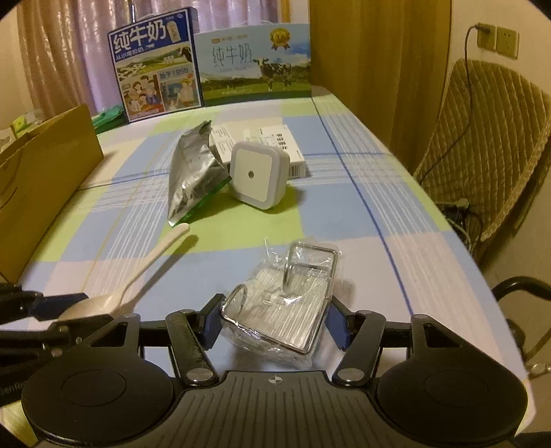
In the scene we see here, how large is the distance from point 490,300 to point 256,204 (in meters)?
0.254

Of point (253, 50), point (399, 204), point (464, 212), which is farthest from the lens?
point (464, 212)

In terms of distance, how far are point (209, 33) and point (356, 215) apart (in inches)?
21.18

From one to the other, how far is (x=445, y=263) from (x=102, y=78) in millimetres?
1887

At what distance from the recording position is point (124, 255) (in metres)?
0.237

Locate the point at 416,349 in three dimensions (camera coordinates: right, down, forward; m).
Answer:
(0.042, 0.033, 0.062)

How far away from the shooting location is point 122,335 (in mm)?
77

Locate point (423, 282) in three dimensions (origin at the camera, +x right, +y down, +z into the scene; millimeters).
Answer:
(127, 38, 192)

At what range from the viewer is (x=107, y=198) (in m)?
0.320

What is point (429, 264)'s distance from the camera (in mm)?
204

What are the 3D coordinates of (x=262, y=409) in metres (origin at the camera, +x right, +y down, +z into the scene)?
(-0.003, 0.036, 0.046)

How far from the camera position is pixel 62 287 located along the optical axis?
20.5cm

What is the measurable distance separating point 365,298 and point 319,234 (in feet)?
0.261

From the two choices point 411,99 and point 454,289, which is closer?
point 454,289

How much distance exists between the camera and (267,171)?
25.0 centimetres

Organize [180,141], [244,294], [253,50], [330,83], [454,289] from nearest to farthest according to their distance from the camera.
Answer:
[244,294] → [454,289] → [180,141] → [253,50] → [330,83]

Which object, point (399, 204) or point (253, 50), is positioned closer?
point (399, 204)

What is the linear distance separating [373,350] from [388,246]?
0.176m

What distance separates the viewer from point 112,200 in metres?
0.316

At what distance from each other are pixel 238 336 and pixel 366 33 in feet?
2.740

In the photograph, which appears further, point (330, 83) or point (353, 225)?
point (330, 83)

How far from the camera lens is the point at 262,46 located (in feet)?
1.563

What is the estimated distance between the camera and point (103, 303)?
0.169 metres
